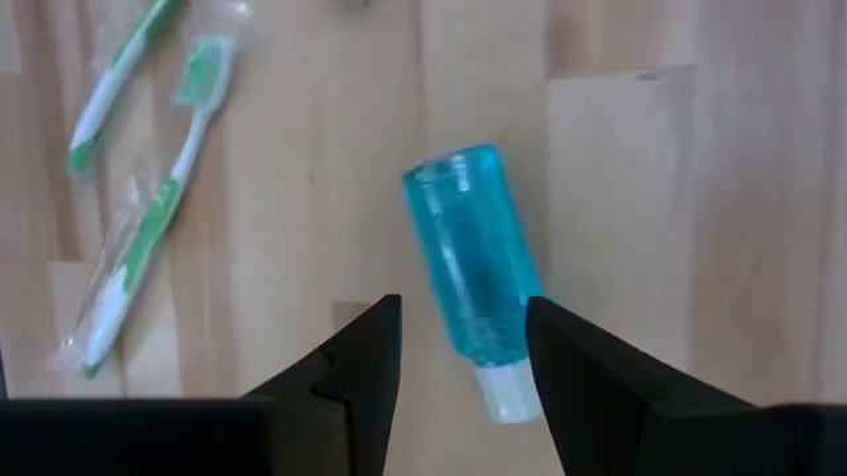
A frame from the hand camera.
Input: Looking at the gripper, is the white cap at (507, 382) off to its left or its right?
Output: Right.
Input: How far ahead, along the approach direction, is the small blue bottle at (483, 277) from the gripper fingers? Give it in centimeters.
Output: 2.3 cm.
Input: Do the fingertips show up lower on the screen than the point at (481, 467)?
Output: No.
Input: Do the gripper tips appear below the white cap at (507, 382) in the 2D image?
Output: No.
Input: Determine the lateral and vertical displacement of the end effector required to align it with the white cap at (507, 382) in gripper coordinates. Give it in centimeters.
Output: 1.7 cm to the right, 3.6 cm down.
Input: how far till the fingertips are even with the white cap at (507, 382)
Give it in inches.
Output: 0.7 in.
